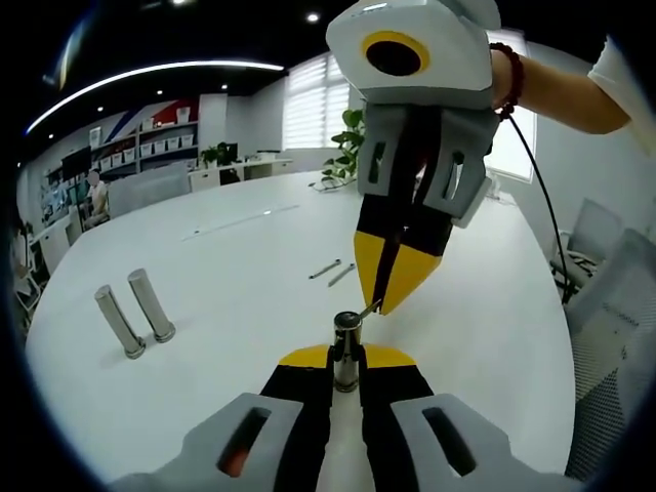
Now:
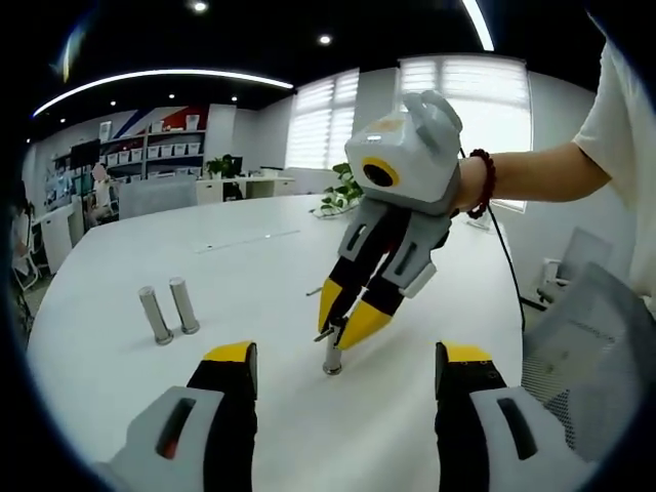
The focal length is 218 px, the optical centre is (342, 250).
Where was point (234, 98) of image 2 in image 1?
[224, 87]
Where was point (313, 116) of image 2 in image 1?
[307, 95]
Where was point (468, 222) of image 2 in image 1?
hidden
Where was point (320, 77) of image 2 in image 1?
[311, 56]
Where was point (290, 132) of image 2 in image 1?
[285, 114]
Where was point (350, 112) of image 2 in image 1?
[344, 88]
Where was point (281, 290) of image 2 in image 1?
[279, 274]
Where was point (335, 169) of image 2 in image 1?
[334, 140]
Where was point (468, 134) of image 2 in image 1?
hidden
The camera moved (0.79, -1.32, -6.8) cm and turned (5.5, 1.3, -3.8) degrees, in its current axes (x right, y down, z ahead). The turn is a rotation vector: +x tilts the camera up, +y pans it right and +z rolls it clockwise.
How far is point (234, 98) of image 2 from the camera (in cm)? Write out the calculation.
In image 1: (224, 87)
Lens distortion: too large to triangulate
Depth by eye ≈ 365.7 cm
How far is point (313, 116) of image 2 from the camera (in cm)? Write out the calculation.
In image 1: (307, 95)
Lens distortion: too large to triangulate
Depth by eye ≈ 332.5 cm
